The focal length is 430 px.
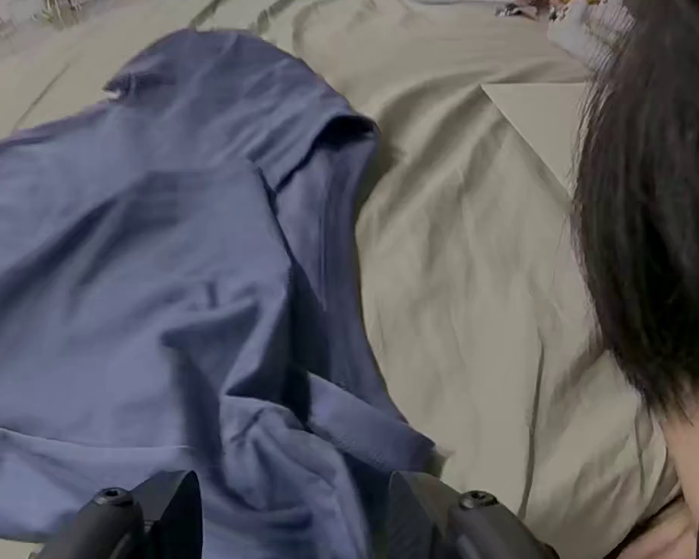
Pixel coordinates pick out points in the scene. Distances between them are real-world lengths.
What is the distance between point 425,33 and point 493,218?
0.302 meters

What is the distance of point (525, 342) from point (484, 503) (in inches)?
4.60

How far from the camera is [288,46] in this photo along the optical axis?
1.401 feet

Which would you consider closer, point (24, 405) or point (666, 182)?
point (666, 182)

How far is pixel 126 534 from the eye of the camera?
6.2 centimetres

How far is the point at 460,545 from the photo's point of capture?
69mm

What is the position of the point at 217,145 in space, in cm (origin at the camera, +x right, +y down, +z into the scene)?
(-9.5, -10.1, 30.2)

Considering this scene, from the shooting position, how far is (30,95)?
18.80 inches

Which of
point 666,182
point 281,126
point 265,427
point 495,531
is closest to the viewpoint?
point 495,531

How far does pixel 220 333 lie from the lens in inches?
7.24

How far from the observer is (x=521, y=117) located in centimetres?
30.4

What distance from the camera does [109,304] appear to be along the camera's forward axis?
0.203m

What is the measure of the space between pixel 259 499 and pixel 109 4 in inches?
213.17

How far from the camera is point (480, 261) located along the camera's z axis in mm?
215

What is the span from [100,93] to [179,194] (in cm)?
29.6

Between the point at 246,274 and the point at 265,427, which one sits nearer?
the point at 265,427

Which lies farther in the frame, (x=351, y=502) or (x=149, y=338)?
(x=149, y=338)

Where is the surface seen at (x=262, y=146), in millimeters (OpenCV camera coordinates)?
(-59, -93, 288)

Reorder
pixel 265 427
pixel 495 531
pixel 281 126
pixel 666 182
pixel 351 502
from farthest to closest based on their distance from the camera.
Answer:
pixel 281 126 → pixel 265 427 → pixel 351 502 → pixel 666 182 → pixel 495 531

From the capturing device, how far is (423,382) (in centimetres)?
17.4

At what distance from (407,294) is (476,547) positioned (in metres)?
0.143

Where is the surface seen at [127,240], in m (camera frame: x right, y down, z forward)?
(-0.127, -0.024, 0.226)

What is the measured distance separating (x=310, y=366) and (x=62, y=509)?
129 millimetres
